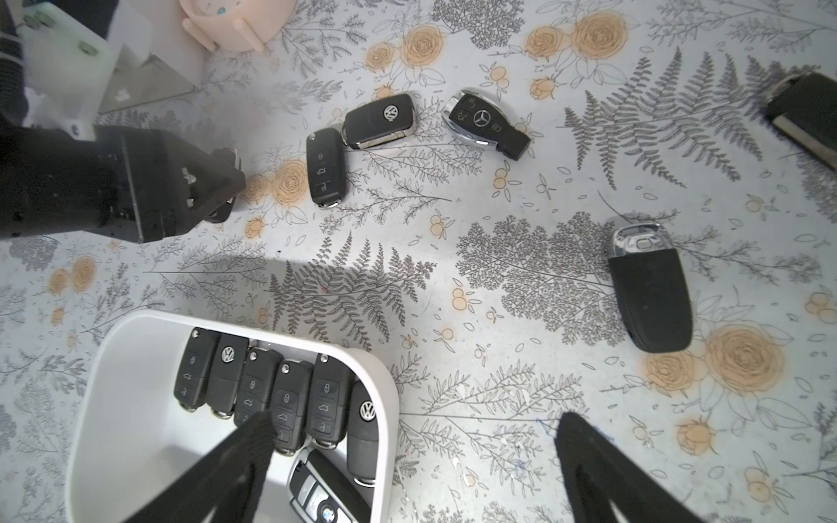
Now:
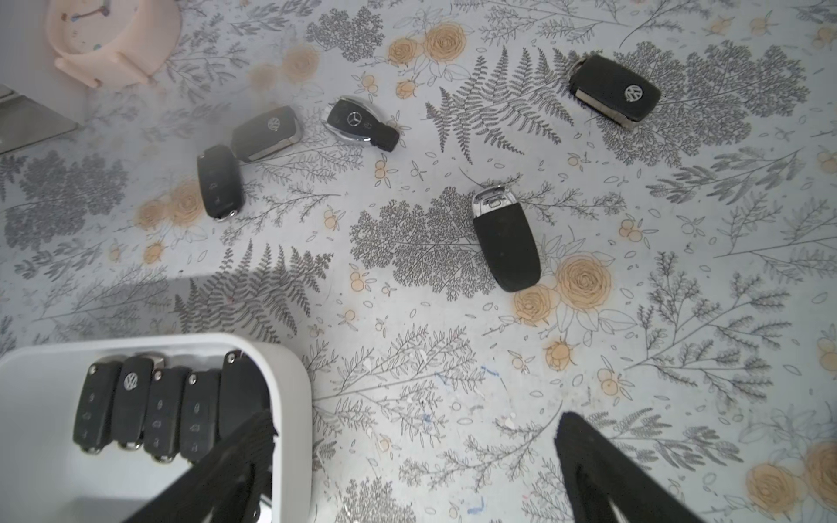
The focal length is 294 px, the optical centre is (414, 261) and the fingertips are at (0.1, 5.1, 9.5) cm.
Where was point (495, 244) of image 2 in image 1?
[639, 294]
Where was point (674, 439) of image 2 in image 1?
out of view
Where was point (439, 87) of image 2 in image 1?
[585, 91]
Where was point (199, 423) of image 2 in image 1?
[287, 413]
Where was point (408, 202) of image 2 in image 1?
[529, 221]
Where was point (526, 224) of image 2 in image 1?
[682, 277]
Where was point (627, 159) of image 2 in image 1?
[833, 216]
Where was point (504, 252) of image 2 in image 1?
[648, 305]
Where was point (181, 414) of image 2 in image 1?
[270, 399]
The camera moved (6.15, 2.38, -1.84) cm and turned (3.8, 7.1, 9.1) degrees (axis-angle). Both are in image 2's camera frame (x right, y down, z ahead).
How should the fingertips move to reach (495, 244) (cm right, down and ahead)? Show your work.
Same point in image 1: (639, 294)
Lens distortion: small
With the camera's turn undone = (639, 294) rotated by (-3.8, -7.1, -9.1) degrees = (591, 280)
Shift in x = 591 − 495 = 96 px
Pixels from centre = 591 − 414 = 177 px
Depth = (focal length × move right − pixels from centre × move ahead) ÷ shift = (294 × 6.15 − 177 × (-1.84)) ÷ 96 = (1808.1 − (-325.68)) ÷ 96 = 2133.78 ÷ 96 = 22.2 cm
Right of the camera = (x − centre x) × depth ÷ focal length = (495 − 414) × 22.2 ÷ 294 = 6.1 cm
Down from the camera = (y − centre y) × depth ÷ focal length = (244 − 261) × 22.2 ÷ 294 = -1.3 cm
From the fingertips = (right, down, depth) − fingertips = (6.1, -1.3, 22.2) − (0.1, 5.1, 9.5) = (6.0, -6.4, 12.7) cm
Between the fingers? no
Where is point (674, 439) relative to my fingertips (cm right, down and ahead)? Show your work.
Same point in image 1: out of view, so can't triangulate
Depth ≈ 19.9 cm
Right of the camera ≈ 17.7 cm
Down from the camera ≈ 11.3 cm
From the fingertips = (right, down, depth) − fingertips = (17.7, 11.3, 19.9) − (0.1, 5.1, 9.5) = (17.6, 6.2, 10.4) cm
Between the fingers? no
